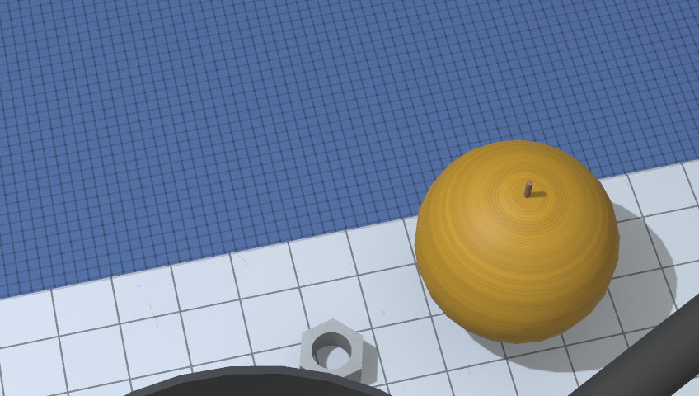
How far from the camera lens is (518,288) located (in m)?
0.633

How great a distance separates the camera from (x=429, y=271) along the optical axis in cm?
65.4

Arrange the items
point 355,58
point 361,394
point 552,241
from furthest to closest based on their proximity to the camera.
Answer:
point 355,58 → point 552,241 → point 361,394

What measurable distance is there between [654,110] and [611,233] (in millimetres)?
1031

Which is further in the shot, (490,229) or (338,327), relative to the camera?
(338,327)

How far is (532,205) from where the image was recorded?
0.635 m

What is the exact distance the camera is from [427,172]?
161.5cm

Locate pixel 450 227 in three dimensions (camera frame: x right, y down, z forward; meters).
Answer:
(0.040, 0.012, 0.642)

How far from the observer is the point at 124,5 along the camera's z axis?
1708 millimetres

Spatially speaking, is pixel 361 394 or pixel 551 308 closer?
pixel 361 394

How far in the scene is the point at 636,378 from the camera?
548mm

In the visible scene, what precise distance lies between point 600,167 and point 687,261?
917 millimetres

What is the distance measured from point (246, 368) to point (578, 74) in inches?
45.83

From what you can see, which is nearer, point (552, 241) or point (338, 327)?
point (552, 241)

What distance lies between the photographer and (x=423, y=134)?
5.368 ft

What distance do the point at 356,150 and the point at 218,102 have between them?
5.92 inches

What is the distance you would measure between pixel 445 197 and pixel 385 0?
108.7cm

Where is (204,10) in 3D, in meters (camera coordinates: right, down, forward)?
(-0.153, -0.197, 1.706)

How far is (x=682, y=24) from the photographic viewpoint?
5.606ft

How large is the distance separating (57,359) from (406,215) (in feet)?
3.035

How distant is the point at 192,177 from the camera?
5.270ft

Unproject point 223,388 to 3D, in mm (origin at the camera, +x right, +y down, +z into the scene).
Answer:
(-44, 66, 566)

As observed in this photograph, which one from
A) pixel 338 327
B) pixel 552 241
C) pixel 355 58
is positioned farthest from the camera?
pixel 355 58
